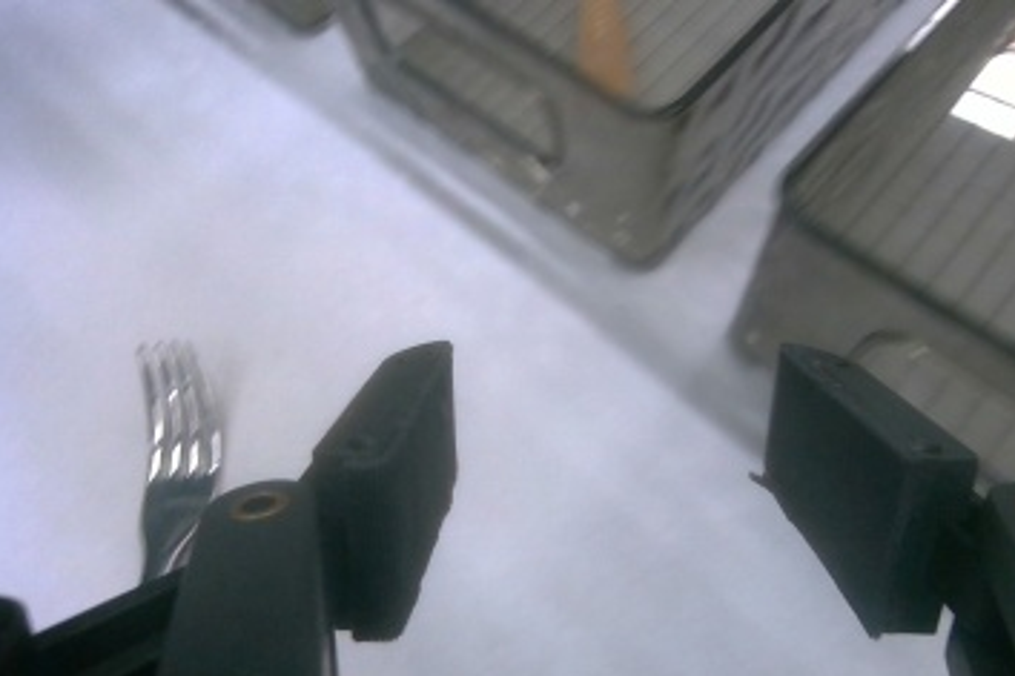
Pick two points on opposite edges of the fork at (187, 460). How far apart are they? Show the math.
Physical size ≈ 2.4 cm
Opposite edges: (149, 461), (221, 460)
Apparent size = √((221 - 149)² + (461 - 460)²) = 72 px
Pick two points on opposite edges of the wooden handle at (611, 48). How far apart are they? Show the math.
Physical size ≈ 1.9 cm
Opposite edges: (580, 48), (629, 48)
Apparent size = 629 - 580 = 49 px
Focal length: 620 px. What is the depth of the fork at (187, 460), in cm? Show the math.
Distance from the camera = focal length × physical size / apparent size = 620 × 2.4 / 72 = 20.7 cm
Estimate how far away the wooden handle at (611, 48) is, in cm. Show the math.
Distance from the camera = focal length × physical size / apparent size = 620 × 1.9 / 49 = 24.0 cm
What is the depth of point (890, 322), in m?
0.131
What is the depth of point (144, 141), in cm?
25.4
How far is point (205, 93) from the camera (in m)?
0.261
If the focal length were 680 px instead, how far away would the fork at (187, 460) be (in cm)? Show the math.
Distance from the camera = focal length × physical size / apparent size = 680 × 2.4 / 72 = 22.7 cm
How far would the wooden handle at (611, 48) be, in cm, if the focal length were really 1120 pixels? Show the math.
Distance from the camera = focal length × physical size / apparent size = 1120 × 1.9 / 49 = 43.4 cm
